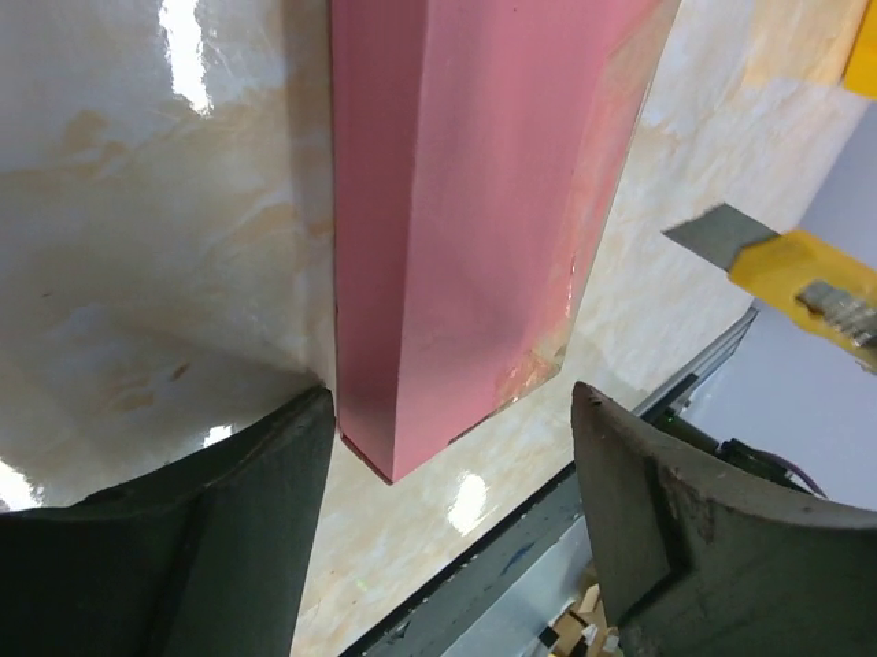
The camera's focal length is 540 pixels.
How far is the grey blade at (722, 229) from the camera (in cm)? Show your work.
Physical size ≈ 1.6 cm
Edges: (705, 258), (735, 208)
Size in pixels = sqrt((735 - 705)^2 + (258 - 208)^2) = 58 px
Distance = focal length * physical size / size in pixels = 540 * 1.6 / 58 = 14.9 cm
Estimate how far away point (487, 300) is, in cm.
13.1
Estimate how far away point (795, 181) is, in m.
0.472
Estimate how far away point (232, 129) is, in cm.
9.3
